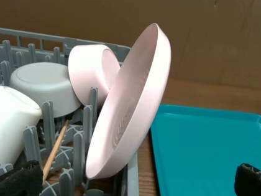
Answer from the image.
Input: In this picture, how far from the camera is the large plate located at [127, 106]?
Output: 27.6 cm
Input: Of point [52, 54] and point [107, 120], which lies nearer to the camera?
Output: point [107, 120]
Input: What's the depth to point [25, 147]?
Output: 22.2 cm
Input: Let me check the distance from the large plate located at [127, 106] to point [107, 120].
Output: 3.7 cm
Input: What distance separates point [125, 88] from the camera?
Output: 29.9 cm
Input: What's the z-distance of point [248, 50] from the camera?
Output: 58.0 cm
